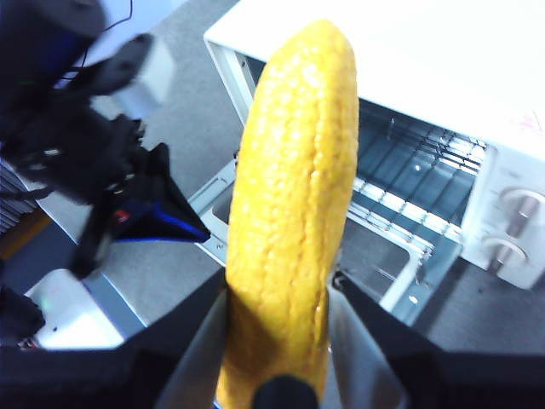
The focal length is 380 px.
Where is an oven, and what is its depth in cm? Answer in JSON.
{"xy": [409, 52], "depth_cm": 31.6}
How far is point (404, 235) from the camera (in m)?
0.40
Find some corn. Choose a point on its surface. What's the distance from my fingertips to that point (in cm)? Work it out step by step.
Where the fingertips would meet: at (278, 277), depth ≈ 13.4 cm
Corn: at (294, 212), depth ≈ 9.7 cm
Forward = object depth - fingertip depth = 9.7 - 13.4 = -3.7 cm
Right of the fingertips ≈ 0.4 cm
Down from the fingertips ≈ -2.4 cm
Total distance = √(forward² + right² + down²) = √((-3.7)² + 0.4² + (-2.4)²) = 4.4 cm
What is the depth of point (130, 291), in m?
0.48
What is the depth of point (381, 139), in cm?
49.7
